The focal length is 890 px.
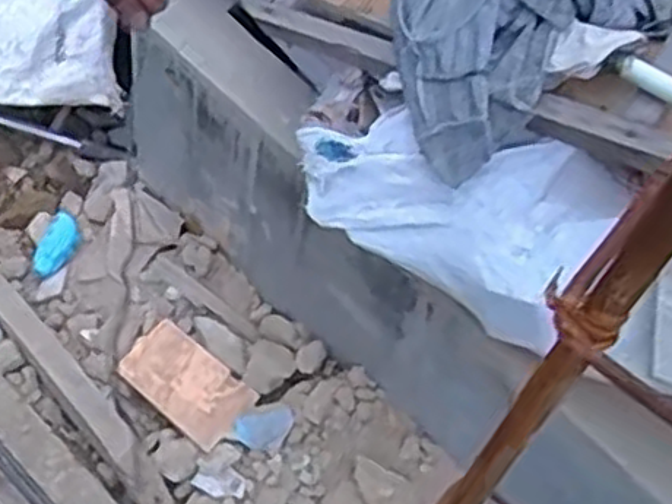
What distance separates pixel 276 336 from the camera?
56.28 inches

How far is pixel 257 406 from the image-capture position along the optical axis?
1349 mm

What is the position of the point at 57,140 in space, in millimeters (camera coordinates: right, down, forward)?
(-519, -206, 1608)

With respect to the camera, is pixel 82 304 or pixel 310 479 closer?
pixel 310 479

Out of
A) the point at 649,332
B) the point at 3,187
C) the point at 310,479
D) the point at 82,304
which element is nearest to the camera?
the point at 649,332

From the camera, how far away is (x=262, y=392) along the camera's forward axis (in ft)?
4.491

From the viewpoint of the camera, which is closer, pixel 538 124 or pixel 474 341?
pixel 538 124

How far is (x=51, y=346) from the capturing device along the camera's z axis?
1341 mm

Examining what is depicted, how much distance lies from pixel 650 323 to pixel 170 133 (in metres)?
0.766

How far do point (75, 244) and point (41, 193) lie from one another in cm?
17.6

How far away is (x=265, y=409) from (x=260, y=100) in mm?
460

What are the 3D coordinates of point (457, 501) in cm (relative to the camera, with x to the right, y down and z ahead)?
(4.0, 8.4, 31.7)

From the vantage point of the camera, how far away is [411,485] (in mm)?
1293

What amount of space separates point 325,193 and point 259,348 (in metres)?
0.495

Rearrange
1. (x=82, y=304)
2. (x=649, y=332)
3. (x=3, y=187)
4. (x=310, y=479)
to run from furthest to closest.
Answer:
1. (x=3, y=187)
2. (x=82, y=304)
3. (x=310, y=479)
4. (x=649, y=332)

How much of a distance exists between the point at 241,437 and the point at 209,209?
1.177 ft

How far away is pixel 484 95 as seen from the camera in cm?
87.1

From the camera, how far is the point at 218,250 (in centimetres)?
148.2

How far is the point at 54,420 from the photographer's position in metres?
1.346

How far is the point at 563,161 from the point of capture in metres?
0.963

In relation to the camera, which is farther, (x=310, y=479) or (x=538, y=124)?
(x=310, y=479)

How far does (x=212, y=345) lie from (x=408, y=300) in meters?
0.377

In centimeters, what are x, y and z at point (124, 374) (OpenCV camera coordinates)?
(-32.7, 19.1, 137.2)
